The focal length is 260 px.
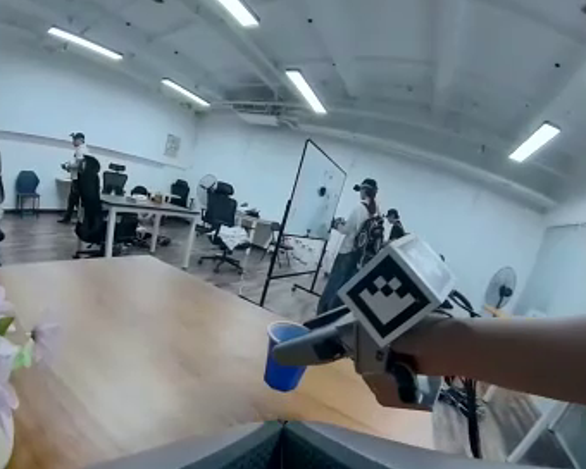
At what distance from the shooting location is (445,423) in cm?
149.8

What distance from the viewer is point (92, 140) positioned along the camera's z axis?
453.3 centimetres

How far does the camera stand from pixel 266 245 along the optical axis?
201.42 inches

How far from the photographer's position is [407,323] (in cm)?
19.5

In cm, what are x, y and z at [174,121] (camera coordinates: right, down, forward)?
(-282.6, -288.9, 610.0)

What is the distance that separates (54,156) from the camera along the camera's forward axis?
12.946ft

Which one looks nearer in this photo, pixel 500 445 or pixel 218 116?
pixel 500 445

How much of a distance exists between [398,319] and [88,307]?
557mm

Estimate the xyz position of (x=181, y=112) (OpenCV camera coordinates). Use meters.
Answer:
(-2.697, -3.146, 6.208)

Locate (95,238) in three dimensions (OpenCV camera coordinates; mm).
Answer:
(-1976, -46, 2262)

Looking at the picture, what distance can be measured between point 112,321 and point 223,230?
330.2 centimetres

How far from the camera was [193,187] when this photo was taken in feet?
21.437

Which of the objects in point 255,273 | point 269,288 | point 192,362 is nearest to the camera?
point 192,362

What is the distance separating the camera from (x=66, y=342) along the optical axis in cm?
30.5

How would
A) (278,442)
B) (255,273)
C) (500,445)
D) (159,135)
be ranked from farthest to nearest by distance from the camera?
(159,135), (255,273), (500,445), (278,442)

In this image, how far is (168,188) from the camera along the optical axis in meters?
6.423

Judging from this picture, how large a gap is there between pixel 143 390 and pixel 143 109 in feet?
22.019

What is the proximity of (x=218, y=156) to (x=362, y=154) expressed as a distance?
3.396m

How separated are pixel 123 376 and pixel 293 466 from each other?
1.103ft

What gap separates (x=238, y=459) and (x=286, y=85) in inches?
219.29

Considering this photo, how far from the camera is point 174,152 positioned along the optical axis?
248.99 inches

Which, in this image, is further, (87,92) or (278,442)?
(87,92)

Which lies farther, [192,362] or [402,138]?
[402,138]
